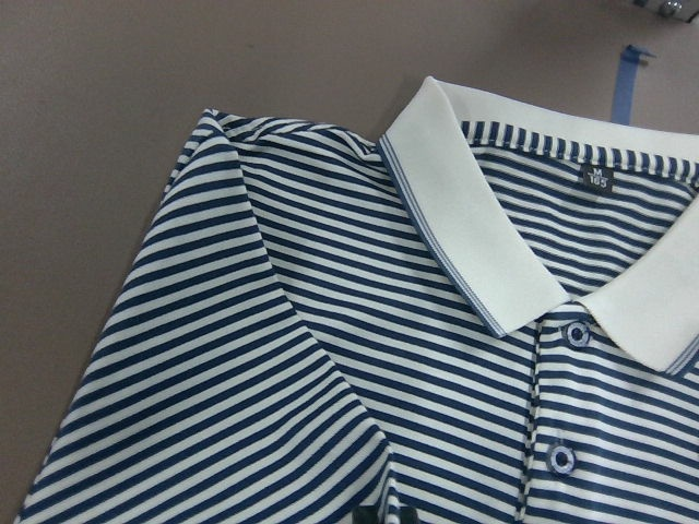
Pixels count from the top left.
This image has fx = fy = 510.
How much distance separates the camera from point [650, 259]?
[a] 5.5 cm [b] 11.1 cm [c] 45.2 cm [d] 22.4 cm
d

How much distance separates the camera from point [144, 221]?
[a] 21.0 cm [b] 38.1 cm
a

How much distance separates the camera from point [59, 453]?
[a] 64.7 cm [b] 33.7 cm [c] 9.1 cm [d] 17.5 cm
d

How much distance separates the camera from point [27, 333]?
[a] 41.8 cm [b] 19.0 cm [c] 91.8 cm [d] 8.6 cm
b

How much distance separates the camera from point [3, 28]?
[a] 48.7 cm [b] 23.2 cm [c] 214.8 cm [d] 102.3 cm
b

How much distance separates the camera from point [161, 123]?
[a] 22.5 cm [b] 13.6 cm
a

